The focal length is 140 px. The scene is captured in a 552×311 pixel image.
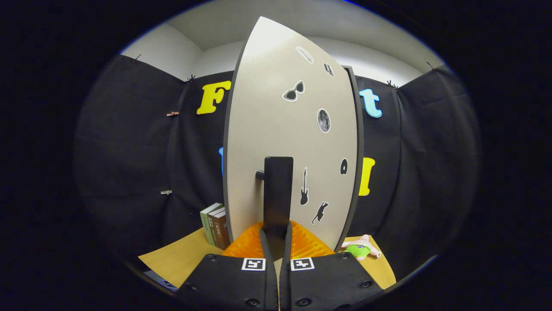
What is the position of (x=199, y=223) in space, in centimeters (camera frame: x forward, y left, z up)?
(87.5, 62.2, -55.6)

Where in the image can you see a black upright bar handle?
(278, 190)

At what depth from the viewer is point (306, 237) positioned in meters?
0.105

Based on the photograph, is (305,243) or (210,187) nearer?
(305,243)

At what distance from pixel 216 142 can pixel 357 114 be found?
81.6 cm

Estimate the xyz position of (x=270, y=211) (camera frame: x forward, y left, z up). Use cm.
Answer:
(12.4, 0.8, -5.4)

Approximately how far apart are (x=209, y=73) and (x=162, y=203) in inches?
49.71

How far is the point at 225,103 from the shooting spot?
32.88 inches

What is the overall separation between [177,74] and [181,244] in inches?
58.63

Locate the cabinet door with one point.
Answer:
[267, 130]

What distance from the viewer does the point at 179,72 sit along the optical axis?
0.779 meters

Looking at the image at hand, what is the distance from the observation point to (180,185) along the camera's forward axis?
85.7 centimetres

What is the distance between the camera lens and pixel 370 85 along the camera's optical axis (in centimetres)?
79.7

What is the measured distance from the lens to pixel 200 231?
687 mm

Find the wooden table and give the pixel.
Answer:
[180,259]

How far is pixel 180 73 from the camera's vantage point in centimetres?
79.4

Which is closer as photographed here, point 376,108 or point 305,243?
point 305,243

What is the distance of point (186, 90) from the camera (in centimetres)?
86.1

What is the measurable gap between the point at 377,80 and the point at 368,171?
2.980 feet
